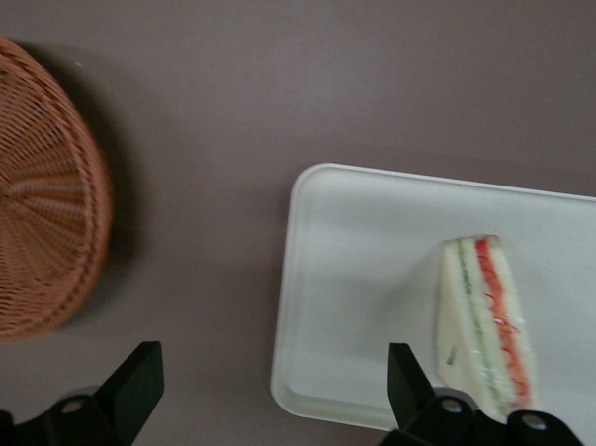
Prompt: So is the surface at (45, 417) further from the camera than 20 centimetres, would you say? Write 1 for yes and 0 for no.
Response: 0

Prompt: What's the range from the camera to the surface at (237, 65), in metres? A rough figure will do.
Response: The depth is 0.34 metres.

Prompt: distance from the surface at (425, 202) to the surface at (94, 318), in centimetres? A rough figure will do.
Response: It comes to 36 centimetres.

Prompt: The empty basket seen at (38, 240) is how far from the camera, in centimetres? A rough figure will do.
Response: It's 39 centimetres away.

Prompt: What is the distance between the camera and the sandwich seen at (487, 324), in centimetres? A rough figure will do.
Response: It's 30 centimetres away.

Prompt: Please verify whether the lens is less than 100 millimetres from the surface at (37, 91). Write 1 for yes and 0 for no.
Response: 0

